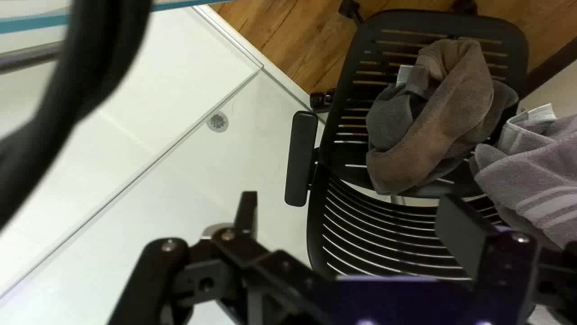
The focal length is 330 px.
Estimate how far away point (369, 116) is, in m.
0.844
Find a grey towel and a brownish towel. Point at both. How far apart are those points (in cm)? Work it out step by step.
Grey towel: pixel (421, 141), depth ≈ 79.9 cm
Brownish towel: pixel (449, 121), depth ≈ 79.3 cm
Gap in the image plane ≈ 8.1 cm
Depth gap = 79.9 − 79.3 = 0.6 cm
Straight-line distance = √(gap in the image plane² + depth gap²) = √(8.1² + 0.6²) = 8.1 cm
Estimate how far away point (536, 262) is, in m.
0.100
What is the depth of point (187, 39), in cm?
127.9
